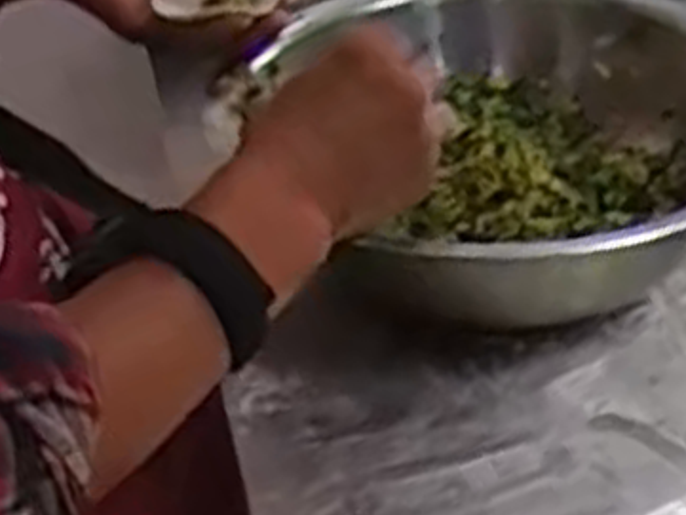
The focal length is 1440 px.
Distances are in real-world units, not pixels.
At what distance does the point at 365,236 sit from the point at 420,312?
0.06 m

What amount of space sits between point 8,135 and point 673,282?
0.37 metres

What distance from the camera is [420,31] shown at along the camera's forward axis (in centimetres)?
79.5

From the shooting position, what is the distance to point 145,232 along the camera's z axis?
553 mm

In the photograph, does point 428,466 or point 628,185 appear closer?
point 428,466

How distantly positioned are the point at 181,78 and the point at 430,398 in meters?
0.38

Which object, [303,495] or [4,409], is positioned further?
[303,495]

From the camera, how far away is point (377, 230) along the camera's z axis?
24.20 inches

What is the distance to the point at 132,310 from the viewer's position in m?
0.52

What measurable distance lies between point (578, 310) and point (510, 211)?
6.7 centimetres

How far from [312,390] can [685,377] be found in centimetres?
17.4

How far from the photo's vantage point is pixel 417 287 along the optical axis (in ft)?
2.08

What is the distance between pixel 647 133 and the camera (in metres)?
0.77

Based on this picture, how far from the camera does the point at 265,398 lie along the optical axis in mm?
671

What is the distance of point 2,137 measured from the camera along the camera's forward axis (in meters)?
0.81

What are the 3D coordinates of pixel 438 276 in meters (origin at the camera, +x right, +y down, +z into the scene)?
(0.041, 0.008, 0.627)

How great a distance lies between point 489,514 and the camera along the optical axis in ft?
1.95

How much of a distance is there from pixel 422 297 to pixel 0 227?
7.57 inches

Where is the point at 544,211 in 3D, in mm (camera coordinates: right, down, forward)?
(101, -23, 716)

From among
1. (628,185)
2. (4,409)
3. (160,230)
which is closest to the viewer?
(4,409)

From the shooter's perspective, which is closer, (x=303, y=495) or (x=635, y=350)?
(x=303, y=495)

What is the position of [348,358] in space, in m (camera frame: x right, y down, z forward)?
(0.003, 0.046, 0.663)

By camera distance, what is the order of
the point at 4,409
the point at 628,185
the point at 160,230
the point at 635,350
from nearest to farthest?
the point at 4,409 < the point at 160,230 < the point at 635,350 < the point at 628,185
